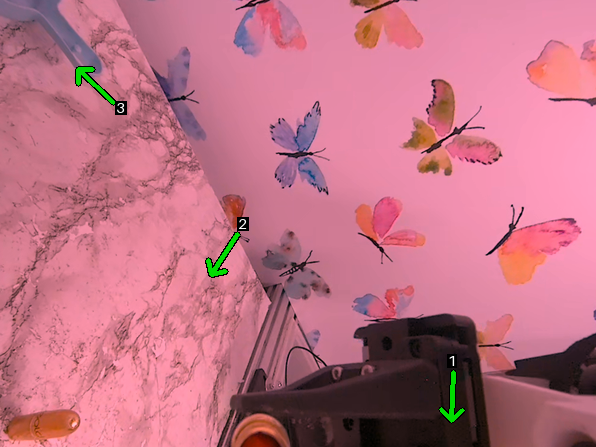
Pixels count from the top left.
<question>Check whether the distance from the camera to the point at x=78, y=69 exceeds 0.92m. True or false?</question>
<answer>False.</answer>
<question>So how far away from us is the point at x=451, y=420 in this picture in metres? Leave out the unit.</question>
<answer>0.16</answer>
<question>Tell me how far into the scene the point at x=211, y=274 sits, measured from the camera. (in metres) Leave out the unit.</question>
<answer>0.60</answer>
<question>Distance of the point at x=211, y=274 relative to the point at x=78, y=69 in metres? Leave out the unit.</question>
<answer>0.31</answer>
